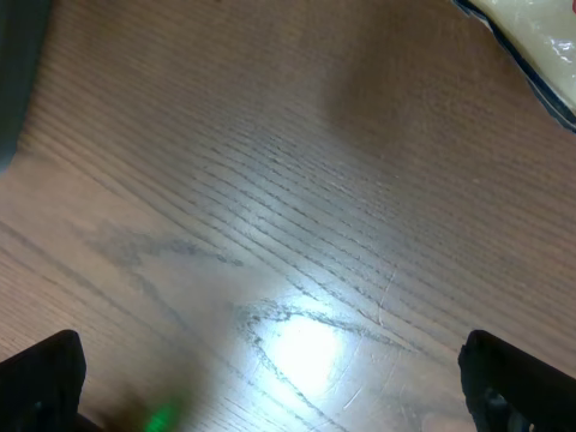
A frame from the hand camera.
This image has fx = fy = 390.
the spot at pixel (427, 393) observed depth - 233 mm
sensor-to-spot at pixel (382, 244) distance - 213 mm
the spot at pixel (287, 165) depth - 211 mm
depth reading for the spot at pixel (9, 129) - 230 mm
the spot at pixel (558, 115) range from camera - 155 mm
